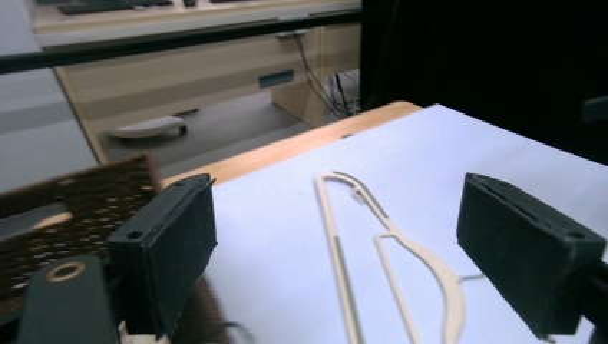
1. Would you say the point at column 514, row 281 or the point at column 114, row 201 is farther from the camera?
the point at column 114, row 201
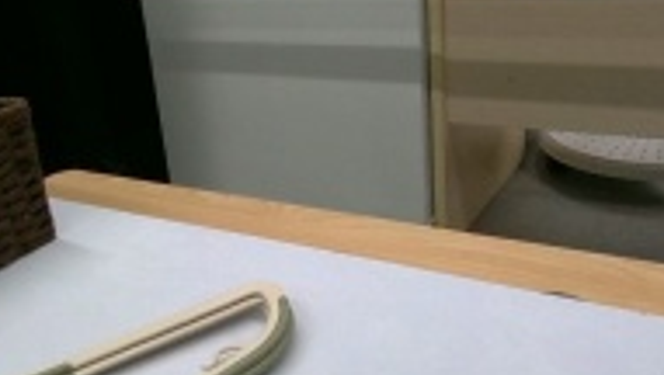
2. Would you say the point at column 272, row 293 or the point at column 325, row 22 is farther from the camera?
the point at column 325, row 22
